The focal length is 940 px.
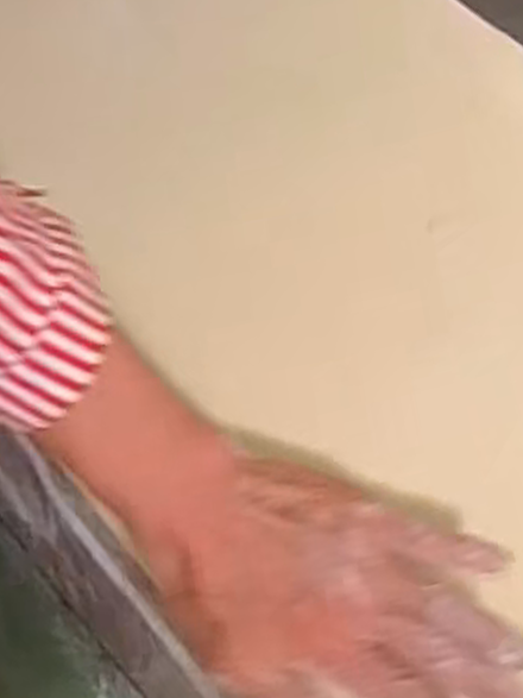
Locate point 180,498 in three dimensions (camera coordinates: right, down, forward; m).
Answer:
(-0.032, 0.059, 0.420)

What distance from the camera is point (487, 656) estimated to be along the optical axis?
408mm

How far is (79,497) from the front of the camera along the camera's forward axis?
0.506 meters

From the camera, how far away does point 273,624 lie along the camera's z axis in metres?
0.418

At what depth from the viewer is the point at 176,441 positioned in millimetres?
416

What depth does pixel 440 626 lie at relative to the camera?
0.414 meters

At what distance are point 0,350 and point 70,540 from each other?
0.173 metres

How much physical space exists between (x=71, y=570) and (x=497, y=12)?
0.386 m

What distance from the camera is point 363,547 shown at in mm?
428

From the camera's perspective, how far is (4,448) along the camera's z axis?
0.531m

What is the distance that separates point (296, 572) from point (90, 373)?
0.122 metres

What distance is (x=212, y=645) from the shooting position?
424 mm

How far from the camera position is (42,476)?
0.510 metres

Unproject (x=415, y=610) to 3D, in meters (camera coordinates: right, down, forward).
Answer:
(0.066, 0.106, 0.415)

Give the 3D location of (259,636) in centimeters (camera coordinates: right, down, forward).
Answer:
(0.2, 11.3, 41.8)
